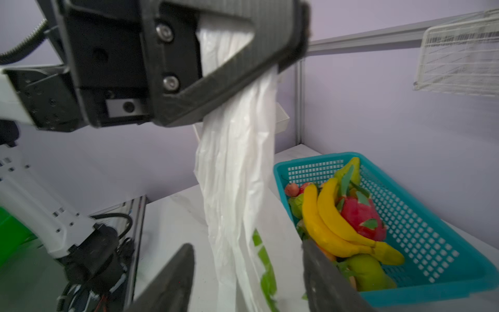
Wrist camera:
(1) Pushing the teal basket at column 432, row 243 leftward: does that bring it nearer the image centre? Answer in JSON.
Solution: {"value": "yes"}
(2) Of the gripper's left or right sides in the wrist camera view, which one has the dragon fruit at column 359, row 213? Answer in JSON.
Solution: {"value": "right"}
